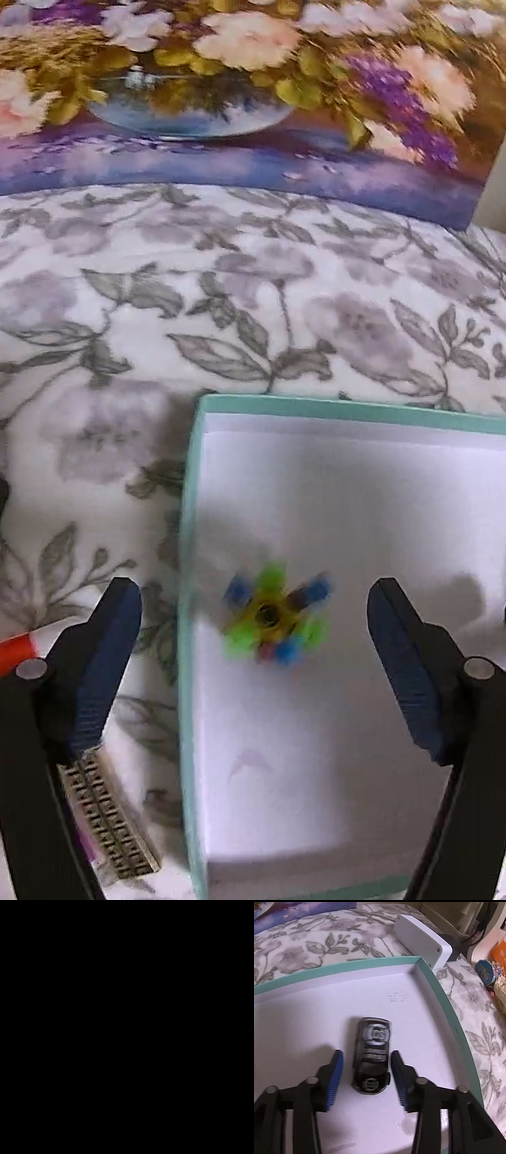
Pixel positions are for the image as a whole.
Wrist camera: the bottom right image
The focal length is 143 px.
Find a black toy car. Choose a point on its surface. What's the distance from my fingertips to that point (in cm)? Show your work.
Where the fingertips would meet: at (366, 1055), depth ≈ 12.9 cm
Black toy car: at (372, 1057), depth ≈ 11.1 cm
Forward = object depth − fingertip depth = 11.1 − 12.9 = -1.8 cm
Right of the fingertips ≈ 0.5 cm
Down from the fingertips ≈ -0.4 cm
Total distance = √(forward² + right² + down²) = √((-1.8)² + 0.5² + (-0.4)²) = 1.9 cm
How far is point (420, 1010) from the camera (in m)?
0.165
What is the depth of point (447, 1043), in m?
0.146
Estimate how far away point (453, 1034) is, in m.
0.137
